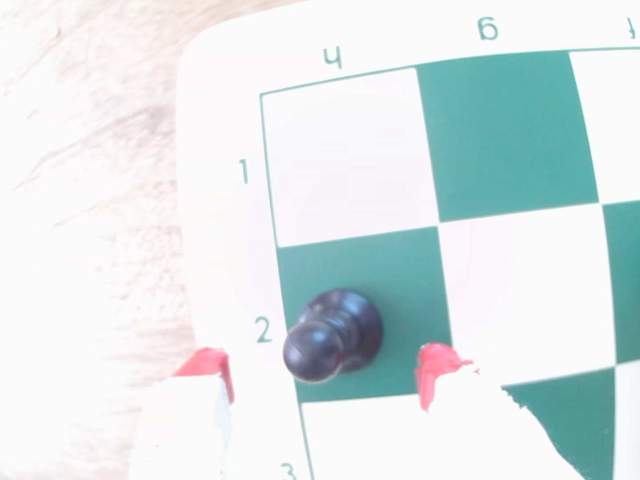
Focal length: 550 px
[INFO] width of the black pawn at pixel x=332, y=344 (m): 0.02
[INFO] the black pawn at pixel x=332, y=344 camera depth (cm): 10
